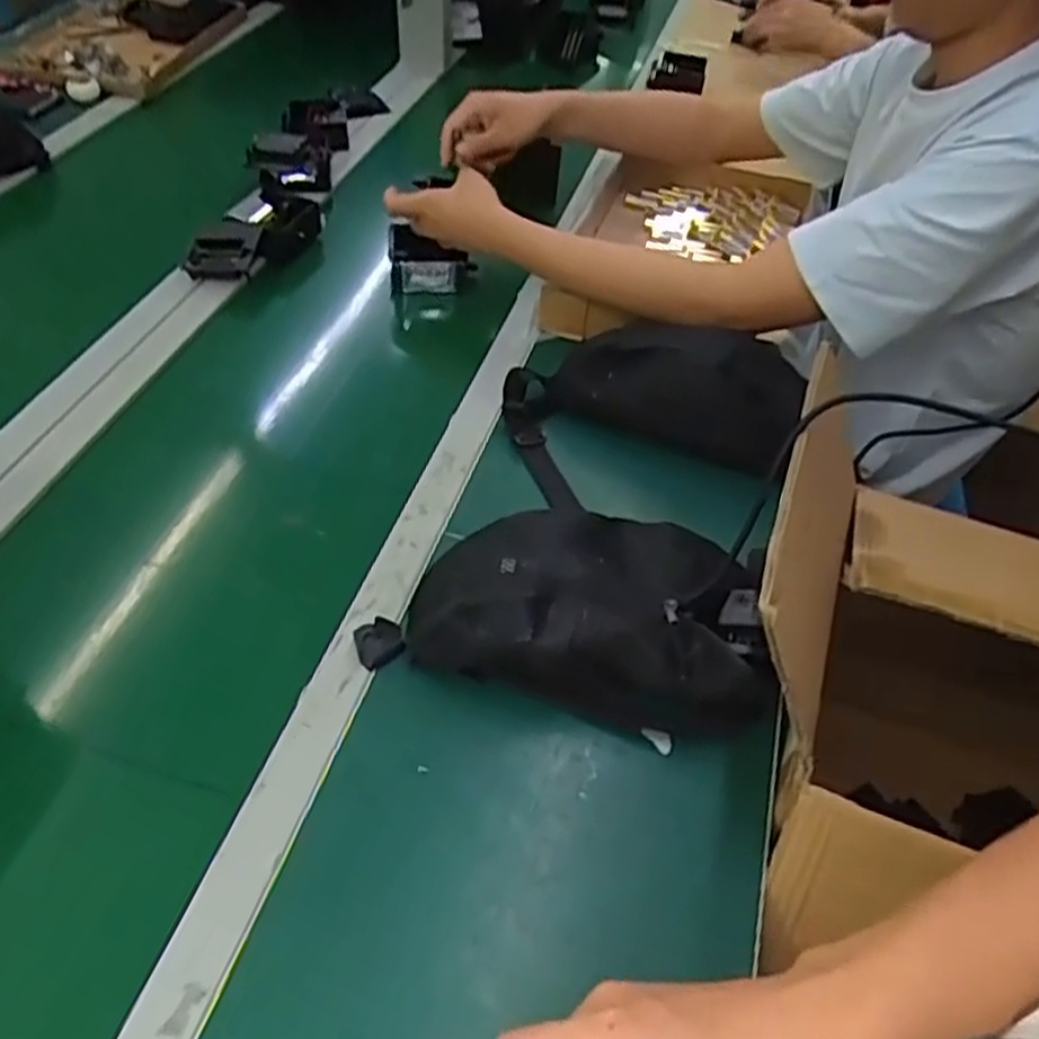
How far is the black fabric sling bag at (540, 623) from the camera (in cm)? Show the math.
Edge pixels: (379, 620), (765, 714)
Real size ≈ 30.3 cm
Size in pixels = √((765 − 379)² + (714 − 620)²) = 397 px
Focal length ≈ 850 px
Distance from the camera = focal length × real size ÷ size in pixels = 850 × 30.3 ÷ 397 = 64.9 cm
